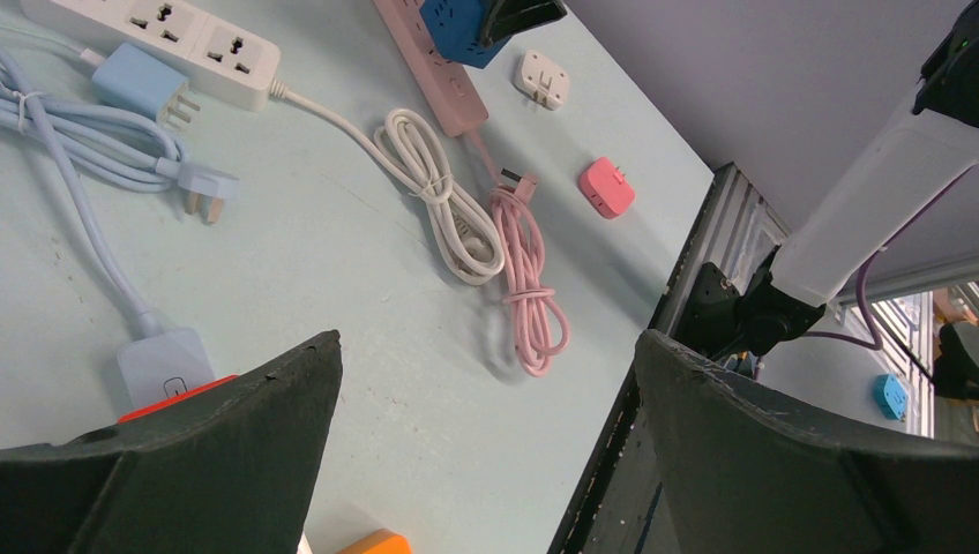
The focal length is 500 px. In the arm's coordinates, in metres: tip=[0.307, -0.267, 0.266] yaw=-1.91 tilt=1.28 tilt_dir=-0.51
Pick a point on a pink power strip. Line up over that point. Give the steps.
Pink power strip: pixel (443, 80)
Going straight down, the gripper lands at: (317, 416)
Gap right in the image ≈ 0.076 m
Gap up in the image ≈ 0.317 m
Image right, in the arm's axes = (cos(yaw), sin(yaw)) = (cos(-1.91), sin(-1.91)) = (-0.333, -0.943)
Image up, in the arm's axes = (-sin(yaw), cos(yaw)) = (0.943, -0.333)
Move = gap right × image right + gap up × image up = 0.076 × (-0.333, -0.943) + 0.317 × (0.943, -0.333) = (0.274, -0.177) m
Target = tip + move = (0.307, -0.267) + (0.274, -0.177) = (0.581, -0.444) m
Length of the move = √(0.274² + (-0.177)²) = 0.326 m
Lined up before moving (within 0.02 m)? 0.326 ≥ 0.02, so no
